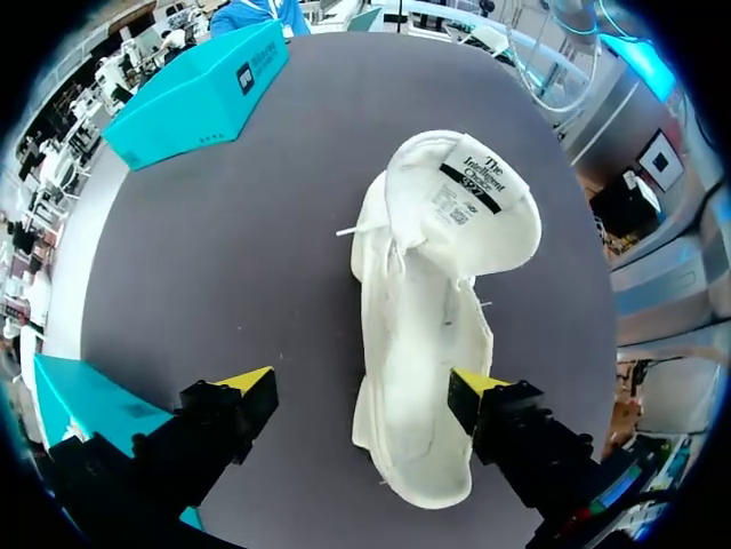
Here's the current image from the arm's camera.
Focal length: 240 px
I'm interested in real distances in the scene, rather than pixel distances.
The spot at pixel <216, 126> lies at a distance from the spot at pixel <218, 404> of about 395 mm.
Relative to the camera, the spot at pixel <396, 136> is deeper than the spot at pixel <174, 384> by 103 mm.
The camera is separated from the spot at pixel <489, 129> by 324 mm.
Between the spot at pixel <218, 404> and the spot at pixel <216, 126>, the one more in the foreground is the spot at pixel <218, 404>.
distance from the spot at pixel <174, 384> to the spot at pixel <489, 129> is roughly 607 mm
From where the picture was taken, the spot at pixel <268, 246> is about 253 mm away.
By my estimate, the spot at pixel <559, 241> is 265 mm from the camera.
